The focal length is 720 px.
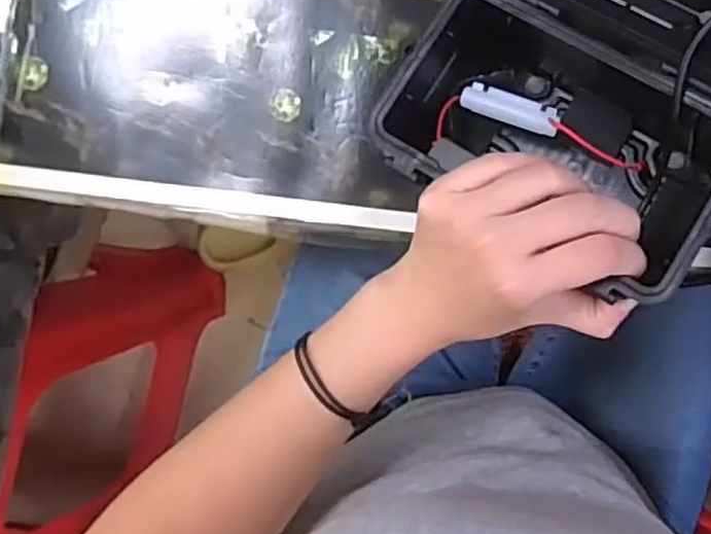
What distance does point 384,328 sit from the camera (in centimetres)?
37.7

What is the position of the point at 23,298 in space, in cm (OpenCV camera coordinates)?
(-26.5, 1.9, 72.4)

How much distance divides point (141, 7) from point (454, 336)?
27.3 cm

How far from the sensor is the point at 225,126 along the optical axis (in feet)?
1.511

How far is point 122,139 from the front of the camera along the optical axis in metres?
0.473

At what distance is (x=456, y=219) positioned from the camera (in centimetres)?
32.9

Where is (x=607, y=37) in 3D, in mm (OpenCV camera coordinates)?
(124, -114, 330)

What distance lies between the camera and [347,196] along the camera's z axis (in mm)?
450

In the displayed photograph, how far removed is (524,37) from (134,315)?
0.737 metres

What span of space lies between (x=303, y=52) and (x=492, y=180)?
17.6 cm

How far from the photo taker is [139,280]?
1044mm

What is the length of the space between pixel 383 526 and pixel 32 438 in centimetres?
98.6

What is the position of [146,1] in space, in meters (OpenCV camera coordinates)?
(-0.116, -0.160, 0.461)

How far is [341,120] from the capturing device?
1.475ft

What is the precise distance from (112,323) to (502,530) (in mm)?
792

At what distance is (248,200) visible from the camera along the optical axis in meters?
0.462

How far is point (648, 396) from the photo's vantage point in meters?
0.588
